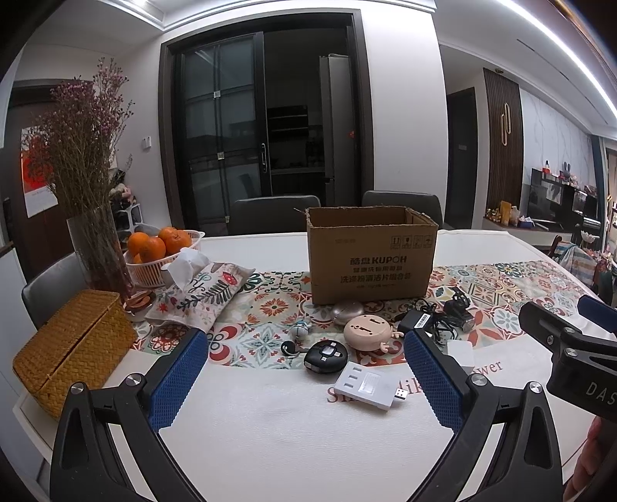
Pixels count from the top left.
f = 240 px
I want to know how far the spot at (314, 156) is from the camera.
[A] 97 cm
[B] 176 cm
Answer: B
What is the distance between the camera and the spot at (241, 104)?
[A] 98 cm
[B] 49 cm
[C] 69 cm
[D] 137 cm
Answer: D
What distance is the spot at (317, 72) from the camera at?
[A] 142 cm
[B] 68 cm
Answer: A
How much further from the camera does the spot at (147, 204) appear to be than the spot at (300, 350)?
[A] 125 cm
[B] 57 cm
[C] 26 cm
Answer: A
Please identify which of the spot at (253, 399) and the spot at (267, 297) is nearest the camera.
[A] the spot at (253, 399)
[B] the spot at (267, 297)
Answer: A
